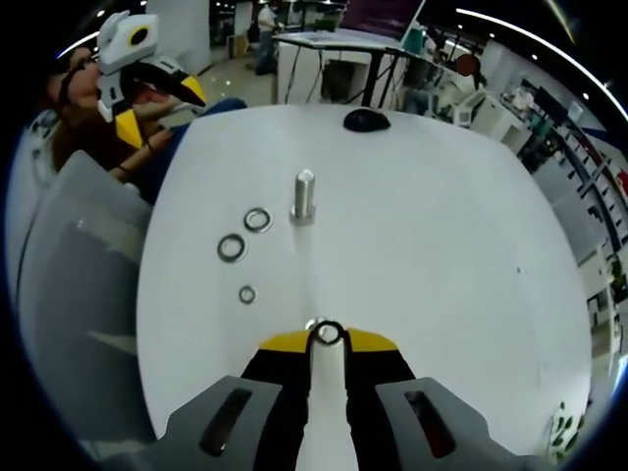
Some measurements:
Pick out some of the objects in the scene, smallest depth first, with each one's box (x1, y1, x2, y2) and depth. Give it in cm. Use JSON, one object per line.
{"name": "silver metal bolt", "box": [290, 170, 316, 226], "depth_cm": 23.5}
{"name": "black computer mouse", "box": [343, 108, 391, 132], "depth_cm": 35.8}

